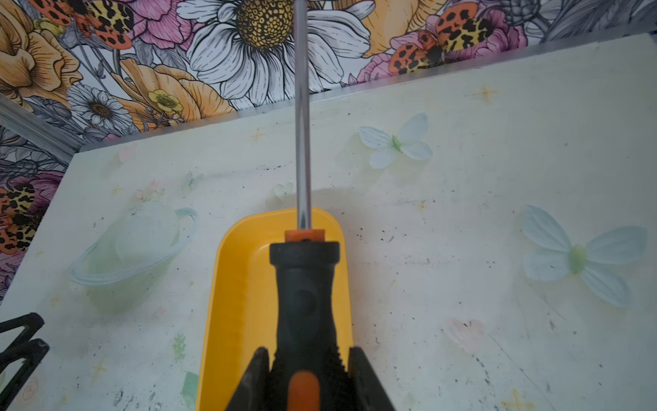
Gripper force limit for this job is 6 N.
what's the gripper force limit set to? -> 6 N
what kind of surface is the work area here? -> It's a worn, whitish flat tabletop with faded decorations and scuff marks.
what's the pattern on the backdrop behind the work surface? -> It has a busy print of large flowers with orange, black-spotted butterflies.
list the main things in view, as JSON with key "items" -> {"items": ["screwdriver", "yellow tray", "white tabletop", "floral backdrop", "black gripper fingers"]}
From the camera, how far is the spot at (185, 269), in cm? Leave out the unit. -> 38.2
